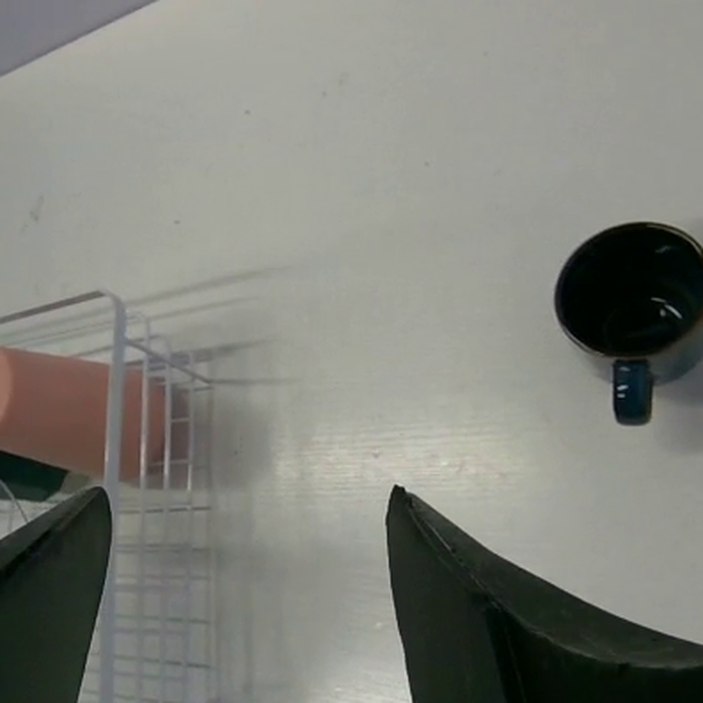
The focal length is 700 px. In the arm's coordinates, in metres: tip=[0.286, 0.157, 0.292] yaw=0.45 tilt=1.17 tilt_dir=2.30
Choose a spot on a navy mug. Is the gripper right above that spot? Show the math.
Navy mug: pixel (634, 299)
Going straight down, the gripper lands at: (545, 546)
Error right in the picture ≈ 0.059 m
Error up in the picture ≈ 0.126 m
Picture right, in the arm's axes = (cos(yaw), sin(yaw)) = (cos(0.45), sin(0.45)) = (0.900, 0.435)
Picture up, in the arm's axes = (-sin(yaw), cos(yaw)) = (-0.435, 0.900)
Move = error right × picture right + error up × picture up = 0.059 × (0.900, 0.435) + 0.126 × (-0.435, 0.900) = (-0.002, 0.139) m
Goal = tip + move = (0.286, 0.157) + (-0.002, 0.139) = (0.284, 0.296) m
Length of the move = √((-0.002)² + 0.139²) = 0.139 m
Lined up (within 0.02 m)? 0.139 ≥ 0.02, so no
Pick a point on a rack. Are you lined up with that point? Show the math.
Rack: pixel (158, 586)
Going straight down, the gripper lands at: (545, 546)
Error right in the picture ≈ -0.277 m
Error up in the picture ≈ -0.025 m
Picture right, in the arm's axes = (cos(yaw), sin(yaw)) = (cos(0.45), sin(0.45)) = (0.900, 0.435)
Picture up, in the arm's axes = (-sin(yaw), cos(yaw)) = (-0.435, 0.900)
Move = error right × picture right + error up × picture up = -0.277 × (0.900, 0.435) + (-0.025) × (-0.435, 0.900) = (-0.238, -0.143) m
Goal = tip + move = (0.286, 0.157) + (-0.238, -0.143) = (0.048, 0.014) m
Length of the move = √((-0.238)² + (-0.143)²) = 0.278 m
Lined up (within 0.02 m)? 0.278 ≥ 0.02, so no
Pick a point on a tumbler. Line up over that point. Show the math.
Tumbler: pixel (43, 405)
Going straight down, the gripper lands at: (545, 546)
Error right in the picture ≈ -0.261 m
Error up in the picture ≈ 0.086 m
Picture right, in the arm's axes = (cos(yaw), sin(yaw)) = (cos(0.45), sin(0.45)) = (0.900, 0.435)
Picture up, in the arm's axes = (-sin(yaw), cos(yaw)) = (-0.435, 0.900)
Move = error right × picture right + error up × picture up = -0.261 × (0.900, 0.435) + 0.086 × (-0.435, 0.900) = (-0.272, -0.036) m
Goal = tip + move = (0.286, 0.157) + (-0.272, -0.036) = (0.014, 0.121) m
Length of the move = √((-0.272)² + (-0.036)²) = 0.274 m
Lined up before the move (within 0.02 m)? 0.274 ≥ 0.02, so no
